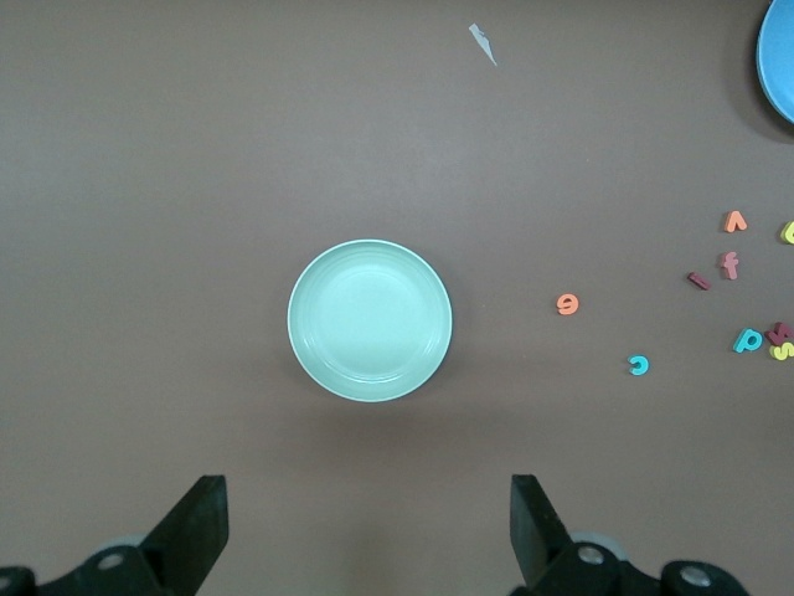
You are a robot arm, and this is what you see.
Operator: Determine whether the green plate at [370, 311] is positioned to the right of the gripper in the frame.
Robot: No
Operator: My hand camera: how far up or down to the green plate from my aim? Use a full sentence.
Robot: In the wrist camera image, the vertical offset of the green plate from the gripper's pointing line is 1.5 cm up.
Operator: how far ahead of the gripper tips is the green plate along its axis
Use a full sentence.
Robot: For the fingertips to be even with the green plate, the arm must advance 43.2 cm.
